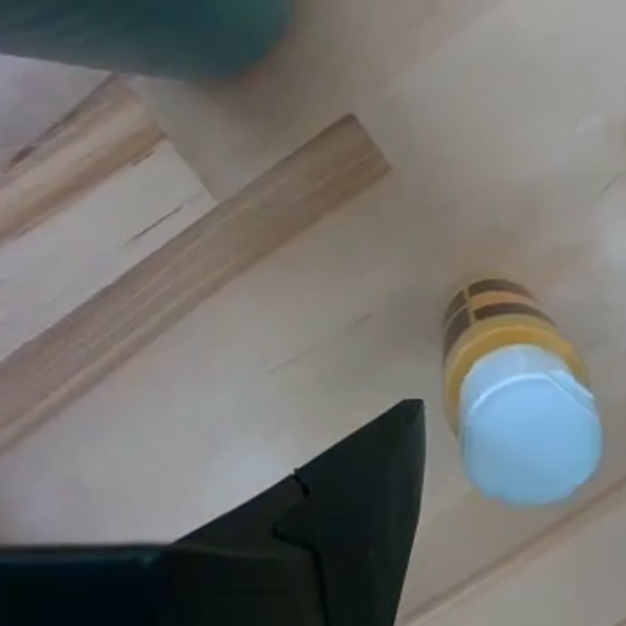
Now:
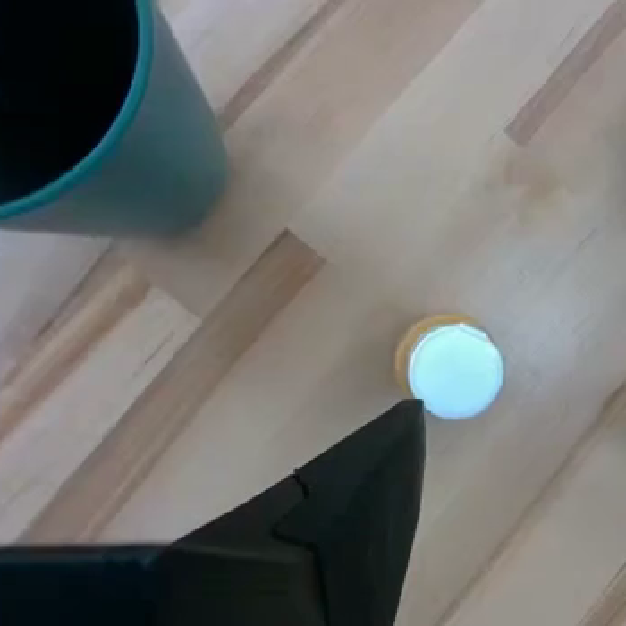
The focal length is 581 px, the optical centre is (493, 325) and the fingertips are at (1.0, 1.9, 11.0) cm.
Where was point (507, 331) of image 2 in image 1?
[592, 324]
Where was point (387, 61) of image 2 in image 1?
out of view
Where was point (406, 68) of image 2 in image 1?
out of view
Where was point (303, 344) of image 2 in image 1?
[339, 267]
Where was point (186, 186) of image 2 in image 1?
[231, 28]
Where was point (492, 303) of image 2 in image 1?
[586, 284]
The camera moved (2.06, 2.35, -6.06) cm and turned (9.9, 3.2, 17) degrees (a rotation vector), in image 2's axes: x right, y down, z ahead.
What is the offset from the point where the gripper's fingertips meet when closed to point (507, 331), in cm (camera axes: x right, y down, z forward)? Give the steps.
In image 1: (592, 324)
Lens distortion: small
Without the rotation = (592, 324) rotated by (-9.9, -3.2, -17) degrees = (570, 399)
Parallax in y = 399 - 331 = 68 px
Pixels from centre = 399 - 325 = 74 px
Depth = (focal length * move down - pixels from centre * move ahead) / parallax = (581 * 2.35 - 74 * (-6.06)) / 68 = (1365.35 - (-448.44)) / 68 = 1813.79 / 68 = 26.7 cm
Right of the camera = (x - centre x) * depth / focal length = (507 - 493) * 26.7 / 581 = 0.6 cm
Down from the camera = (y - centre y) * depth / focal length = (331 - 325) * 26.7 / 581 = 0.3 cm
From the fingertips = (right, down, depth) - fingertips = (0.6, 0.3, 26.7) - (1.0, 1.9, 11.0) = (-0.4, -1.6, 15.7) cm
Between the fingers? no
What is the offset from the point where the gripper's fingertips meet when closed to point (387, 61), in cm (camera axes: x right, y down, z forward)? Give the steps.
In image 1: out of view, so can't triangulate
Estimated depth ~ 25.9 cm
Right of the camera ~ -4.8 cm
Down from the camera ~ -11.9 cm
From the fingertips = (right, down, depth) - fingertips = (-4.8, -11.9, 25.9) - (1.0, 1.9, 11.0) = (-5.8, -13.8, 14.9) cm
Between the fingers? no
